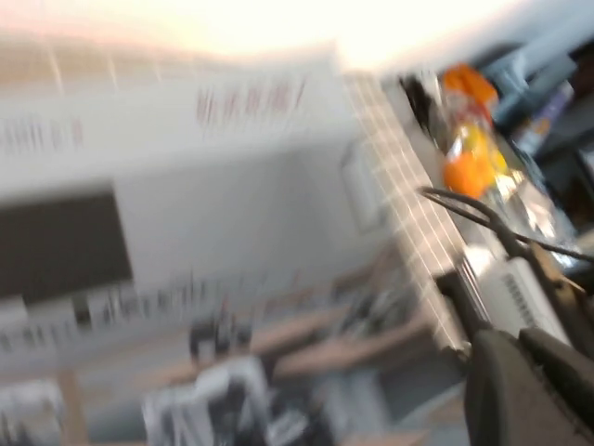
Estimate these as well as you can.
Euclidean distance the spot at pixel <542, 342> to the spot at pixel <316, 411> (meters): 0.34
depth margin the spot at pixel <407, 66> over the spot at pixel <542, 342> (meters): 0.68
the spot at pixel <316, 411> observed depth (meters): 0.43
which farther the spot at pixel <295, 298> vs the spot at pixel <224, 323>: spot at pixel <295, 298>
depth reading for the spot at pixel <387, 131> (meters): 0.72
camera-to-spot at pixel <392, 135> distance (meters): 0.72
